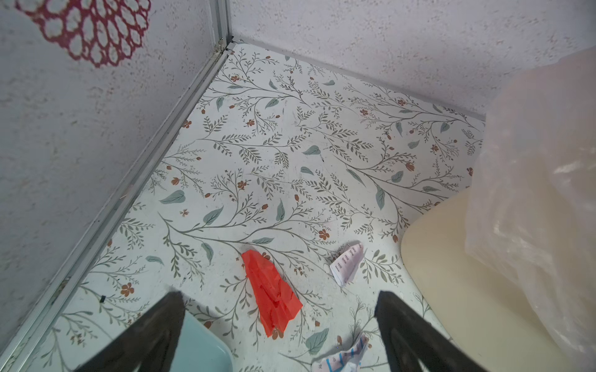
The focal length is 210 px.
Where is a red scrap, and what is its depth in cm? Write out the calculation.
Position in the image: (278, 303)
Endpoints: (254, 294), (288, 284)
Apparent span = sqrt((288 - 254)^2 + (294 - 284)^2) = 35 px
Actual span ≈ 4.2 cm
Distance from the camera = focal length * actual span / apparent span = 210 * 4.2 / 35 = 25.2 cm
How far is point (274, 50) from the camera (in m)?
0.48
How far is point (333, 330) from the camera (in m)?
0.25
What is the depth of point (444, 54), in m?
0.41
